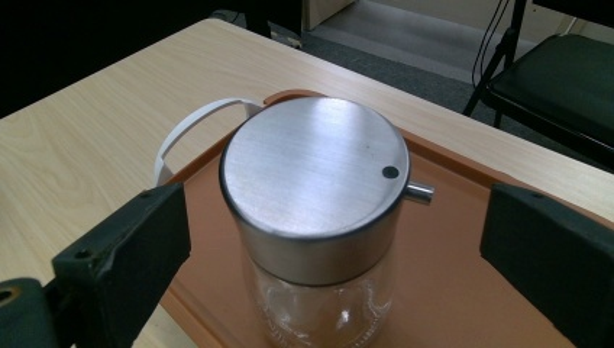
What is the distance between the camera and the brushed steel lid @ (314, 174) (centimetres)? approximately 8.1 cm
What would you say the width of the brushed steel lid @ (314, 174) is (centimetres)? approximately 4.5 cm
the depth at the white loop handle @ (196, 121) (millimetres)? approximately 212 mm
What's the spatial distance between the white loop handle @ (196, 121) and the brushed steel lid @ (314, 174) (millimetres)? approximately 156 mm
